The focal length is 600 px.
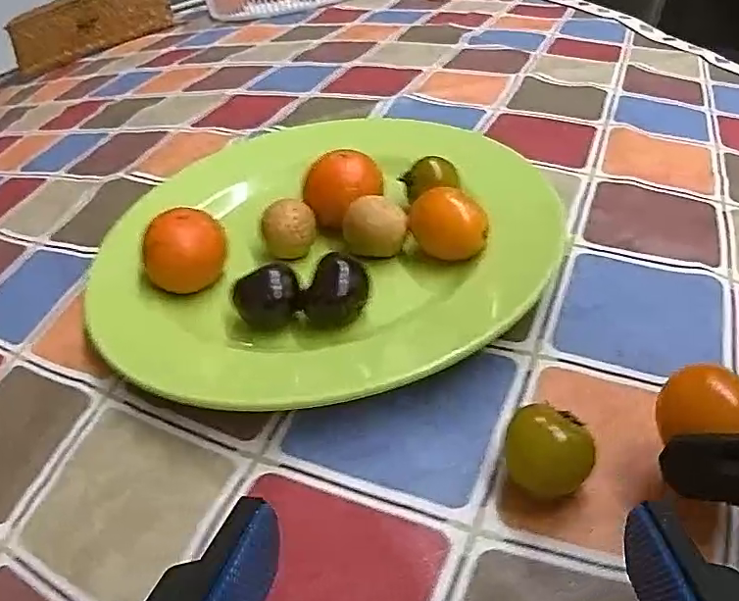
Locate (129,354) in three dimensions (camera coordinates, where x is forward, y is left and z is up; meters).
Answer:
(0.219, 0.093, -0.019)

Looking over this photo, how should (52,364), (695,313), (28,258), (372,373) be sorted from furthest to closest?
(28,258) > (52,364) > (695,313) > (372,373)

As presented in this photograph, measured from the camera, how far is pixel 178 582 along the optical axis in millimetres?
88

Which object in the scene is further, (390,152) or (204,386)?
(390,152)

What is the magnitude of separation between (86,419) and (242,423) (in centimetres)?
7.0

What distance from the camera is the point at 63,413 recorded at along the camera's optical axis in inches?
8.91

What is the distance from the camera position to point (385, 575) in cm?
15.9

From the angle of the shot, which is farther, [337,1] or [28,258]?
[337,1]

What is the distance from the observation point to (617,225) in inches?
10.95

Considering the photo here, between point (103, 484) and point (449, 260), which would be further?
point (449, 260)

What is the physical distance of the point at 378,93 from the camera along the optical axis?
0.447m

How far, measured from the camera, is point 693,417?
0.475 ft

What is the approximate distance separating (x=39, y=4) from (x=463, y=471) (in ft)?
6.398

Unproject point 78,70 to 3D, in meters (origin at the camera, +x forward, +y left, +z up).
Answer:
(0.716, 0.403, 0.316)

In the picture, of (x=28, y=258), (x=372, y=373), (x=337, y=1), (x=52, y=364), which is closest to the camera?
(x=372, y=373)

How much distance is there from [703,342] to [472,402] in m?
0.097

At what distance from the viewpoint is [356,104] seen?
0.431 meters

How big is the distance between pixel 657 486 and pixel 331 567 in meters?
0.103

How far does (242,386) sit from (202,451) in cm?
2.9

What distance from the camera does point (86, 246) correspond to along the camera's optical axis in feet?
1.073

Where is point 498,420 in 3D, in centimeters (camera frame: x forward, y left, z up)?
(19.6, -4.3, -4.0)

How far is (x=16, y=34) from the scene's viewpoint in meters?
0.721

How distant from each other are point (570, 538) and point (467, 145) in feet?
0.724
